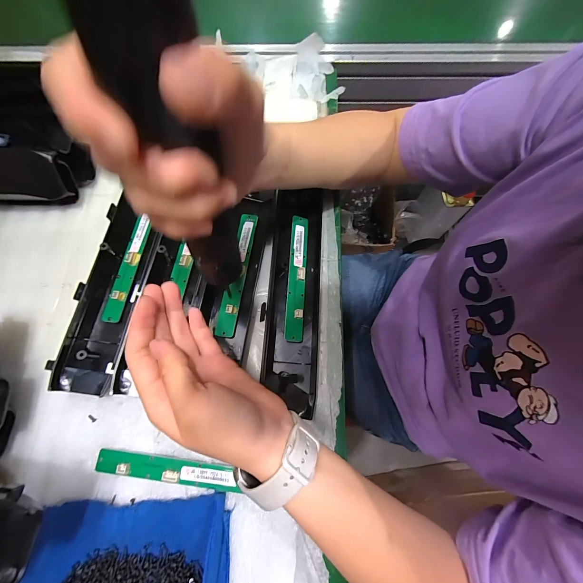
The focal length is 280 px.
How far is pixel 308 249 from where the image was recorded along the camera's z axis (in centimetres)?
30.7

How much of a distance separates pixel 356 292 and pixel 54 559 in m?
0.453

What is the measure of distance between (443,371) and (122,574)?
33.3 cm

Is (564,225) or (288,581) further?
(288,581)

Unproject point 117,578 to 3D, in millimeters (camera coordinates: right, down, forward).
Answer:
(-135, 223, 215)

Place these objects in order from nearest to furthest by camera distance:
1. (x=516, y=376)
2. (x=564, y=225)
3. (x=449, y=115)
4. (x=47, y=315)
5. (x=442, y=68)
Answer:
(x=564, y=225)
(x=516, y=376)
(x=449, y=115)
(x=47, y=315)
(x=442, y=68)

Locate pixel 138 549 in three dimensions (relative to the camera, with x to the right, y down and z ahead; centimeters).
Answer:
(-12.4, 20.9, 22.4)

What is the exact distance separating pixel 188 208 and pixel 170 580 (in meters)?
0.282

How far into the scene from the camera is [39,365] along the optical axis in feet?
0.904

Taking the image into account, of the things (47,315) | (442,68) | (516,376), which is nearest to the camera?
(516,376)

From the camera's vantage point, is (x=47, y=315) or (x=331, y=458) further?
(x=47, y=315)

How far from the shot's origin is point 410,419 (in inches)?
15.14

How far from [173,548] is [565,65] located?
0.462 meters

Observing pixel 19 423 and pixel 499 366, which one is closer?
pixel 499 366

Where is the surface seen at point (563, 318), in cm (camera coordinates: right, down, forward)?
(17.5, 1.8, 17.9)

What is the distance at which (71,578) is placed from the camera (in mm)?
214

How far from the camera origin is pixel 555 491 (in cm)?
19.9

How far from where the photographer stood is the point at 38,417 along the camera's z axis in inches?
10.18

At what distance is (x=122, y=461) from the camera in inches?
9.64

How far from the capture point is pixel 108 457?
0.809 ft

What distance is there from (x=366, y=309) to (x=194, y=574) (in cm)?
38.5

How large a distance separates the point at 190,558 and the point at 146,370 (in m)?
0.168

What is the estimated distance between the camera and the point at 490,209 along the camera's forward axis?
24.2 cm
